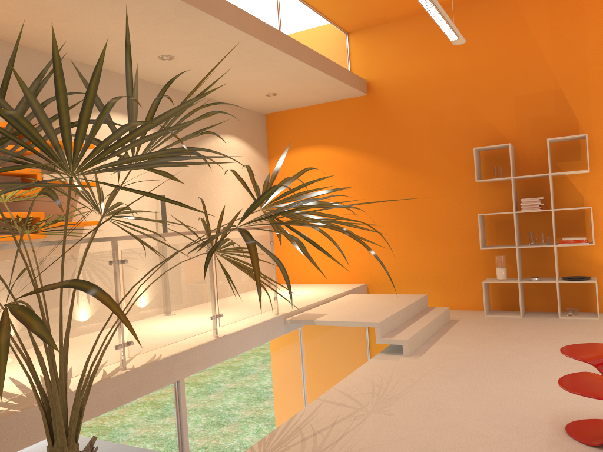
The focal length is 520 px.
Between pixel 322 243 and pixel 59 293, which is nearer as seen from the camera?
pixel 59 293

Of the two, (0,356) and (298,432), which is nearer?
(0,356)

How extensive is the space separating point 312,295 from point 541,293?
8.98 ft

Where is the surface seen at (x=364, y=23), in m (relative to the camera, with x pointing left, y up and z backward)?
(-0.83, 2.70, -6.94)

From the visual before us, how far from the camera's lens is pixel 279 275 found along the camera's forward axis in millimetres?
7949

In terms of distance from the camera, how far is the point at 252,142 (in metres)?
7.60

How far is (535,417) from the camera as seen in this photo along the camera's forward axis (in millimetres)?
3115

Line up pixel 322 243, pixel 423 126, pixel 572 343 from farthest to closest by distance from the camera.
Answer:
pixel 322 243 > pixel 423 126 > pixel 572 343

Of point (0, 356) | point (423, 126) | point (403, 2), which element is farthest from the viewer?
point (423, 126)

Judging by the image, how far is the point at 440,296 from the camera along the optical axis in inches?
268

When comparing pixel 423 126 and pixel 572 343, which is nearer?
pixel 572 343

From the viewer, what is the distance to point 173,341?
390 centimetres

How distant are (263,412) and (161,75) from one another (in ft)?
12.0

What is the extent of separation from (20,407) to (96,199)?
2.62m

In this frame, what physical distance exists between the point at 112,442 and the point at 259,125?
17.5 feet

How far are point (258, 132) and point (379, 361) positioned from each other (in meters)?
4.31

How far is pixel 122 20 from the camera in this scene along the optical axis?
4.13 metres

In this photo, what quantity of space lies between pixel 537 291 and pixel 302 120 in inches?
154

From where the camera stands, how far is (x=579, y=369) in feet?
13.0

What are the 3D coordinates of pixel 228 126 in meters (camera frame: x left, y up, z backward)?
(1.00, 1.36, -7.10)

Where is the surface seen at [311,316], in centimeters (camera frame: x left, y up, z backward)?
(-10, -92, -531)

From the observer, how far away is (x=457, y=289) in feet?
22.0

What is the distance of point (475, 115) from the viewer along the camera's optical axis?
21.4 feet
